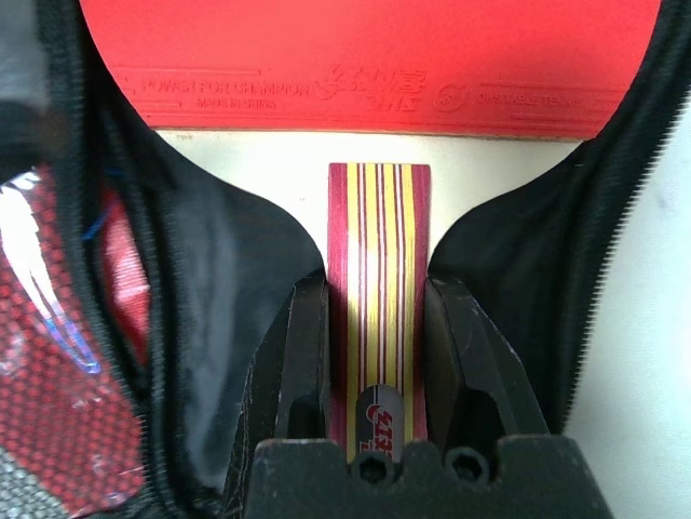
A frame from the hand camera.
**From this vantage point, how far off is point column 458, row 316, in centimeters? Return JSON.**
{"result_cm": 10.2}

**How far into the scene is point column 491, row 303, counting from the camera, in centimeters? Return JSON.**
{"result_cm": 13.9}

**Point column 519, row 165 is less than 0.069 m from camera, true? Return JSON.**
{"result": false}

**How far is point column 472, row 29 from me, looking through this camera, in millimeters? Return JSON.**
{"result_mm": 103}

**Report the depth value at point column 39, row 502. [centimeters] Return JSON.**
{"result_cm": 14.3}

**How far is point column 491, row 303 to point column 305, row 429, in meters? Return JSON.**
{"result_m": 0.084}

